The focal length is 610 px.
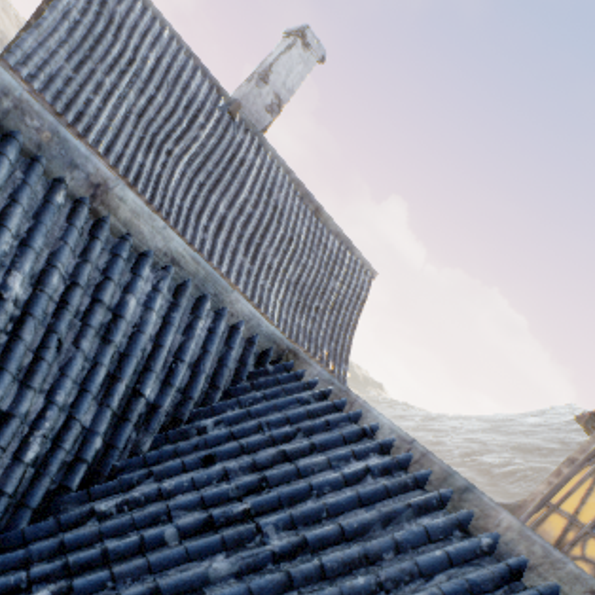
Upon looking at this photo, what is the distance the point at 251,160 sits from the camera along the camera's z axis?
48.6 feet

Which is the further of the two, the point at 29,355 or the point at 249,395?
the point at 249,395

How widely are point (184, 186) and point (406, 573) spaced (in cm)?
1108

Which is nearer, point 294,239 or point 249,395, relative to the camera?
point 249,395

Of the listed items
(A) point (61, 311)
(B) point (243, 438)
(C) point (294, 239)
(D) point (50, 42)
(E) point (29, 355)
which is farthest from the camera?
(C) point (294, 239)

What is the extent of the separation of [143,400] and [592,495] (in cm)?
1216

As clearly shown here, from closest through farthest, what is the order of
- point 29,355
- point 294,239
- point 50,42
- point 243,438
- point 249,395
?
point 29,355
point 243,438
point 249,395
point 50,42
point 294,239

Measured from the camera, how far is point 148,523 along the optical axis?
3.13 m

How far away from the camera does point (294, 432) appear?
3.92m

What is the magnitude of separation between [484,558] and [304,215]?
13.4 metres

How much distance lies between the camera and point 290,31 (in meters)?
15.5

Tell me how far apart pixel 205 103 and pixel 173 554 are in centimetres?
1243

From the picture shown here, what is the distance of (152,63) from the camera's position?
13.0 m

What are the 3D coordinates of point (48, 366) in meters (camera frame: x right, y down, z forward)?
(-1.50, 0.41, 3.44)

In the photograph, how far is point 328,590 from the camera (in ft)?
8.76

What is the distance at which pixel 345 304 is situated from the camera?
16.6 metres

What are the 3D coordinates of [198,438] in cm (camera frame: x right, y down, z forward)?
(-66, 93, 386)

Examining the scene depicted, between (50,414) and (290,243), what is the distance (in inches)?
476

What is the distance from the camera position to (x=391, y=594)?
2.73 m

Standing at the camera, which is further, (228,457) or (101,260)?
(101,260)

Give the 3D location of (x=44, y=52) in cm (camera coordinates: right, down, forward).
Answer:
(-442, -414, 1078)

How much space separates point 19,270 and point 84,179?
83 centimetres

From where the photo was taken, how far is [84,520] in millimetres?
3156
